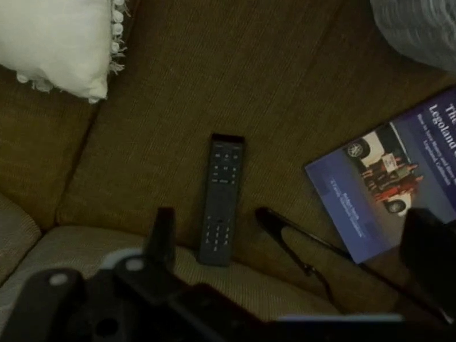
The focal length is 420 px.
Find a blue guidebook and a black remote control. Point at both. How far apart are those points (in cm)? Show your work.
Blue guidebook: at (427, 162), depth ≈ 55.7 cm
Black remote control: at (228, 145), depth ≈ 57.4 cm
Difference across the image ≈ 26.3 cm
Depth difference = 57.4 − 55.7 = 1.7 cm
Straight-line distance = √(difference across the image² + depth difference²) = √(26.3² + 1.7²) = 26.4 cm
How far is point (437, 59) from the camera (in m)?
0.42
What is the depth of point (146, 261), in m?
0.12
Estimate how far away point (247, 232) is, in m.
0.60
